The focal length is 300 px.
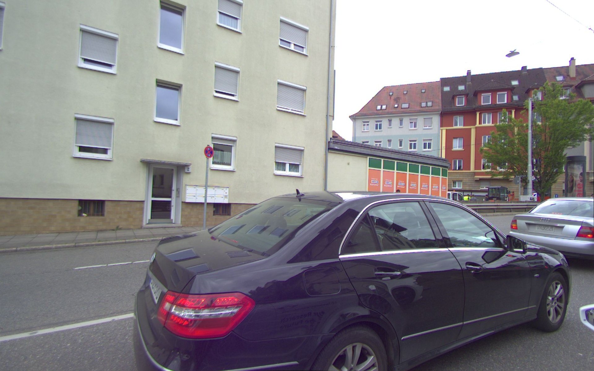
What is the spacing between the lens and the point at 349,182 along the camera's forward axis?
16745mm

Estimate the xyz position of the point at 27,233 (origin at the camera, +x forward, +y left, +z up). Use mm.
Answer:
(9322, 8323, -1346)

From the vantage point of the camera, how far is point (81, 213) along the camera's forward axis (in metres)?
10.3

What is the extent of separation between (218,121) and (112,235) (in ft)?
18.8

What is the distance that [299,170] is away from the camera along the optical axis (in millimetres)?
15031

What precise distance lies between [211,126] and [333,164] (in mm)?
6571

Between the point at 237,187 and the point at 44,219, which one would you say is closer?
the point at 44,219

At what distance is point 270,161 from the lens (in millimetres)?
14064

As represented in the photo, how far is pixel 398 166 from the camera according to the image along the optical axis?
61.7 feet

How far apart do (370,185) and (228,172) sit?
27.8 feet

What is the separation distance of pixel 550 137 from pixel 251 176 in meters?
25.0

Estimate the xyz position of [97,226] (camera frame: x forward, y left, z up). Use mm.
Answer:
(10431, 6908, -1270)

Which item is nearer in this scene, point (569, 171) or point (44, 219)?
point (44, 219)

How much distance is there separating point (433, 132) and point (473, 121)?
5746mm

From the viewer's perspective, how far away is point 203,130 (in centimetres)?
1234

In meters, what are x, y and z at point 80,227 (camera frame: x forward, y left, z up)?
(10.15, 7.28, -1.26)

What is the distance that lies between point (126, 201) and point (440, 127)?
158 ft

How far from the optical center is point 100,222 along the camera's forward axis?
1048 cm

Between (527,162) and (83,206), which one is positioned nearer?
(83,206)

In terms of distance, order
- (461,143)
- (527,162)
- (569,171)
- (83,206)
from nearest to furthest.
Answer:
(83,206) < (527,162) < (569,171) < (461,143)

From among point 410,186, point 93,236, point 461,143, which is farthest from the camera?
point 461,143

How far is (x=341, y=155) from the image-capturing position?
16.3 metres

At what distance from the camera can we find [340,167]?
16.4 m
